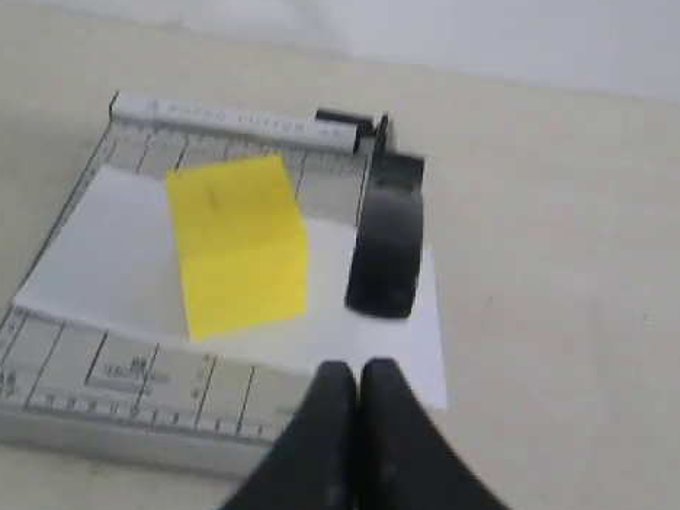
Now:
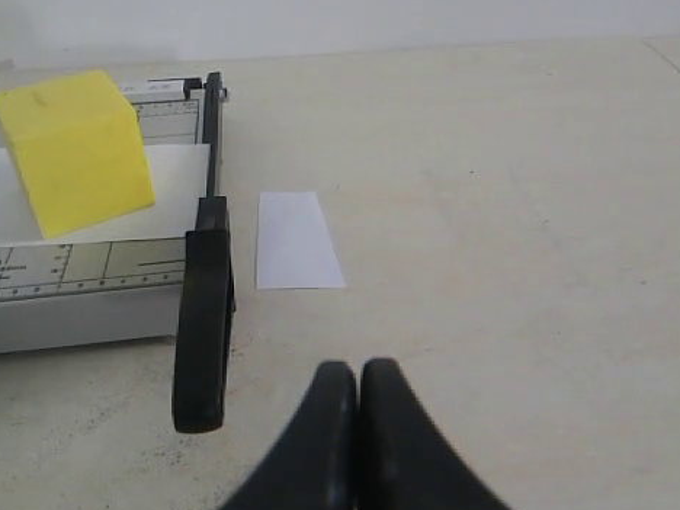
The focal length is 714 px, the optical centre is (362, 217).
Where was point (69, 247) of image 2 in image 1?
[213, 361]
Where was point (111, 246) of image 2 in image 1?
[253, 370]
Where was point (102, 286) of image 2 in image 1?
[238, 433]
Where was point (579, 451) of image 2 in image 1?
out of view
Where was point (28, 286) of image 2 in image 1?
[167, 411]
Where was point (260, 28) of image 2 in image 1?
[446, 44]
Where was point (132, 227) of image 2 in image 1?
[278, 348]
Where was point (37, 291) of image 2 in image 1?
[175, 421]
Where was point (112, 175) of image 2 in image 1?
[269, 291]
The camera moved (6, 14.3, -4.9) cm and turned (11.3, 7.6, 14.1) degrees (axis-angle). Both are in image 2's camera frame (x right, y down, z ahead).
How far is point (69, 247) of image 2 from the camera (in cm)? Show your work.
Same point in image 1: (213, 361)
Lens distortion: small
Corrected for the turn = (213, 361) rotated by (-11.3, -7.6, -14.1) degrees = (160, 572)
Parallax in y = 572 - 247 = 325 px
Pixels from centre = 572 - 217 = 355 px
Depth = (focal length * move down - pixels from centre * move ahead) / parallax = (714 * 14.3 - 355 * (-4.9)) / 325 = (10210.2 - (-1739.5)) / 325 = 11949.7 / 325 = 36.8 cm
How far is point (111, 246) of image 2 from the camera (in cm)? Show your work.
Same point in image 1: (253, 370)
Lens distortion: small
Corrected for the turn = (253, 370) rotated by (-11.3, -7.6, -14.1) degrees = (206, 568)
Parallax in y = 568 - 246 = 322 px
Pixels from centre = 568 - 217 = 351 px
Depth = (focal length * move down - pixels from centre * move ahead) / parallax = (714 * 14.3 - 351 * (-4.9)) / 322 = (10210.2 - (-1719.9)) / 322 = 11930.1 / 322 = 37.1 cm
